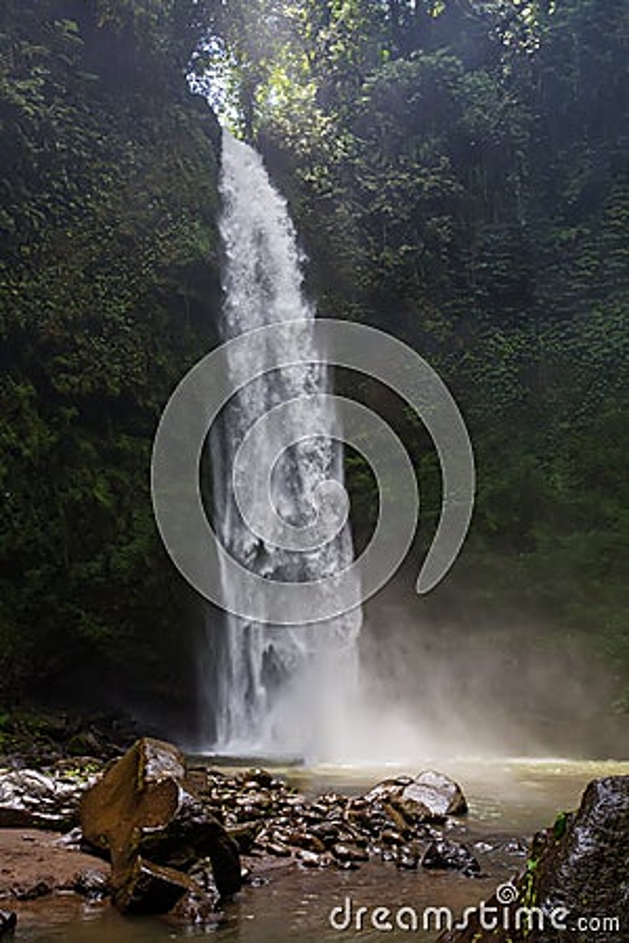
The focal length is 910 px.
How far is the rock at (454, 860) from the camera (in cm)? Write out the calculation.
Endpoints: (422, 856), (480, 867)
Real size ≈ 35.6 cm
Apparent size = sqrt((480 - 422)^2 + (867 - 856)^2) = 59 px
Distance from the camera = focal length * real size / apparent size = 910 * 35.6 / 59 = 549.1 cm
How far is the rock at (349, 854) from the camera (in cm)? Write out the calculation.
Endpoints: (332, 851), (367, 860)
Real size ≈ 22.9 cm
Apparent size = sqrt((367 - 332)^2 + (860 - 851)^2) = 36 px
Distance from the camera = focal length * real size / apparent size = 910 * 22.9 / 36 = 578.9 cm
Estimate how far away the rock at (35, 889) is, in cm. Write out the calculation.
Endpoints: (10, 893), (54, 882)
Real size ≈ 23.2 cm
Apparent size = sqrt((54 - 10)^2 + (893 - 882)^2) = 45 px
Distance from the camera = focal length * real size / apparent size = 910 * 23.2 / 45 = 469.2 cm
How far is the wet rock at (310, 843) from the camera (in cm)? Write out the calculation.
Endpoints: (288, 838), (326, 848)
Real size ≈ 25.2 cm
Apparent size = sqrt((326 - 288)^2 + (848 - 838)^2) = 39 px
Distance from the camera = focal length * real size / apparent size = 910 * 25.2 / 39 = 588.0 cm
